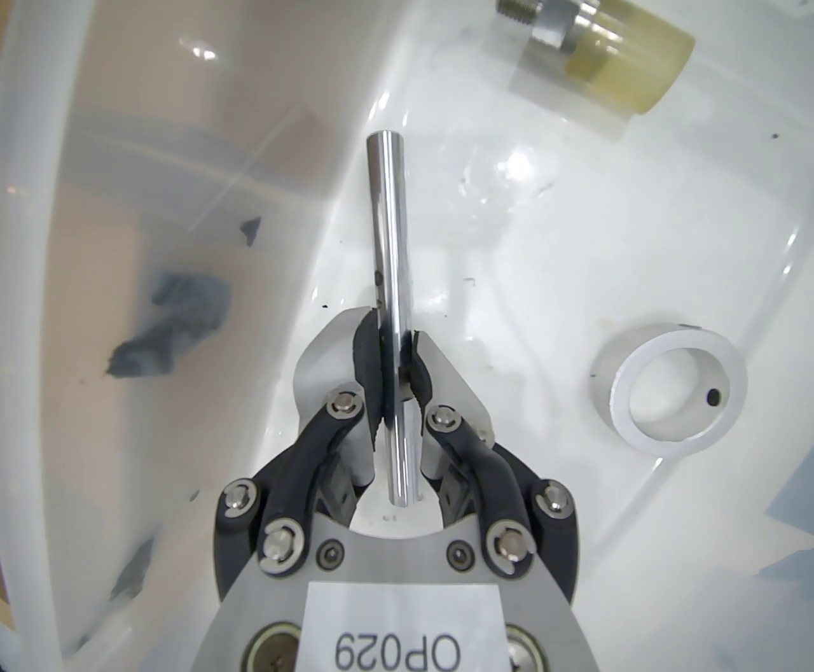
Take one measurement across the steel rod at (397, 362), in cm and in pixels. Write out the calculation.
True size: about 14.9 cm
Edges: (384, 130), (406, 505)
Size in the image = sqrt((406 - 384)^2 + (505 - 130)^2) = 376 px
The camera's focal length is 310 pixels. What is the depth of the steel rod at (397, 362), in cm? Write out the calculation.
Depth = focal length * true size / size in the image = 310 * 14.9 / 376 = 12.3 cm
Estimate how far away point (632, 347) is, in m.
0.11
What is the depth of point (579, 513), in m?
0.13
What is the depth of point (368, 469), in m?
0.10
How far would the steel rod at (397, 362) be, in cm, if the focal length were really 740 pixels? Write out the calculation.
Depth = focal length * true size / size in the image = 740 * 14.9 / 376 = 29.3 cm
